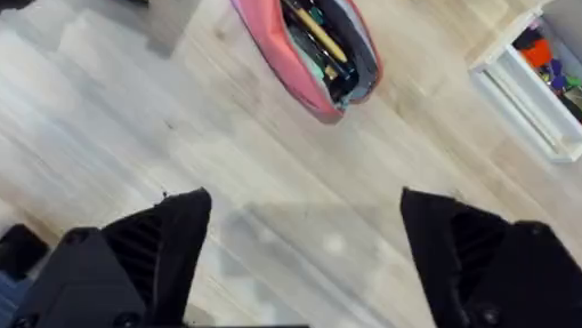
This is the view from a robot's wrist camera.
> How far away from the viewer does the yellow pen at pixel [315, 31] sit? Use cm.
In camera coordinates, the yellow pen at pixel [315, 31] has a depth of 50.9 centimeters.
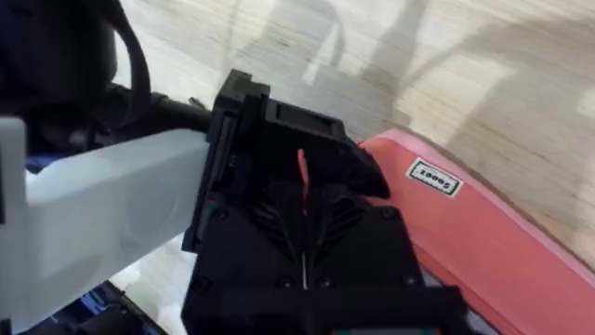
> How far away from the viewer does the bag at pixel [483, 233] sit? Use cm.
In camera coordinates, the bag at pixel [483, 233] has a depth of 23.4 centimeters.
